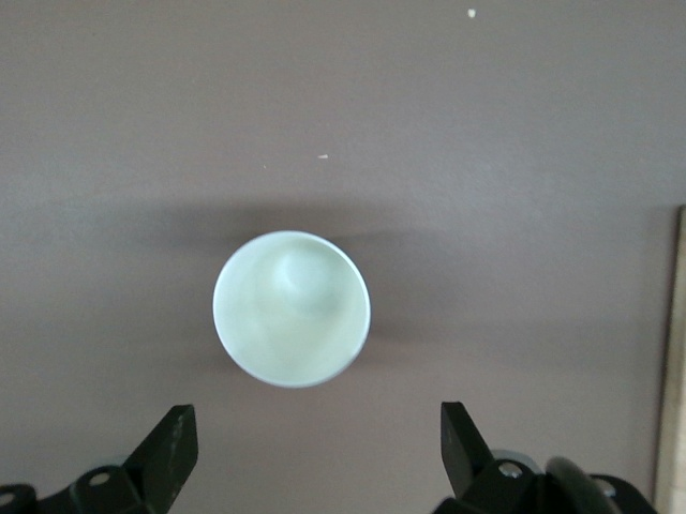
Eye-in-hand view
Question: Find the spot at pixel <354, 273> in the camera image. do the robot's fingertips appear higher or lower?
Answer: The robot's fingertips are lower in the camera image.

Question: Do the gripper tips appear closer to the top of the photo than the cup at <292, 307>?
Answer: No.

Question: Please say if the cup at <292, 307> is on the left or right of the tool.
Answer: Left, judging by the image.

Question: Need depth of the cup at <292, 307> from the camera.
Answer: I'd say 0.276 m.

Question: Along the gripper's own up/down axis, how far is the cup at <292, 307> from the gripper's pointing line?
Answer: 0.014 m up.

